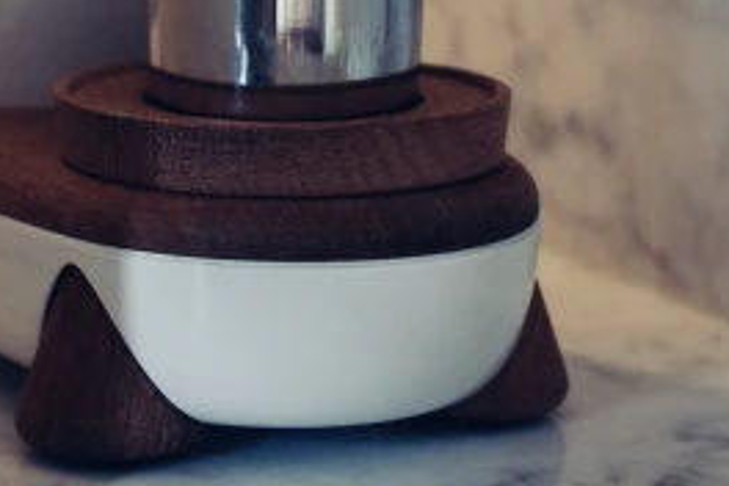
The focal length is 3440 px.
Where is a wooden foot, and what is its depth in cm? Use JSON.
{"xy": [95, 390], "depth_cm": 66.5}
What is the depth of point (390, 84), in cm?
68.5
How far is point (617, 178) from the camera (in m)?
0.819
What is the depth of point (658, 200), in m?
0.804
